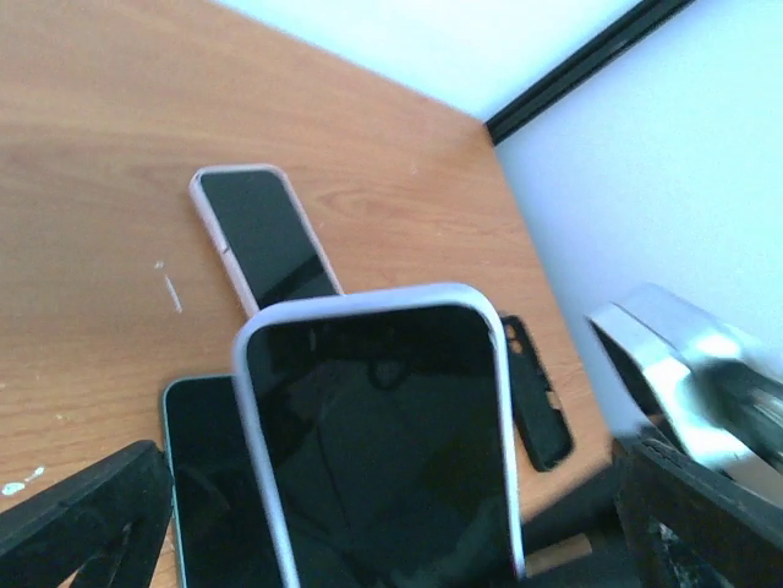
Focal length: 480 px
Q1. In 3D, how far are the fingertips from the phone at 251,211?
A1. My estimate: 0.268 m.

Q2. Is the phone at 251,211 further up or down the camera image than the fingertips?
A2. The phone at 251,211 is further up in the camera image.

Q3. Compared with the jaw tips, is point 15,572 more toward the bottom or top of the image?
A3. Point 15,572 is nearer the bottom of the image than the jaw tips.

